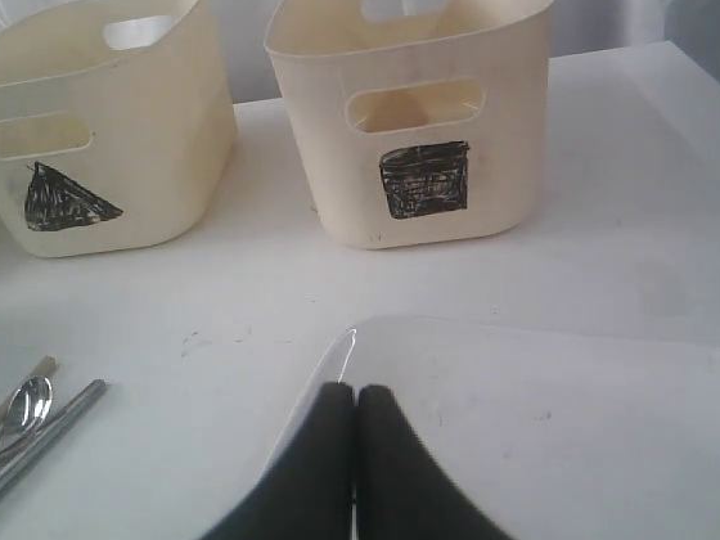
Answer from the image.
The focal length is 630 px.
How much further along its pointing direction must the tool tip go to reach the level of the white plate at (588, 437)?
A) 91 mm B) 159 mm
B
Operator check: the white plate at (588, 437) left or right of TCP?
A) left B) right
B
wrist cam: the white plate at (588, 437) above or below the jaws' center line, how far
A) 119 mm up B) 119 mm down
B
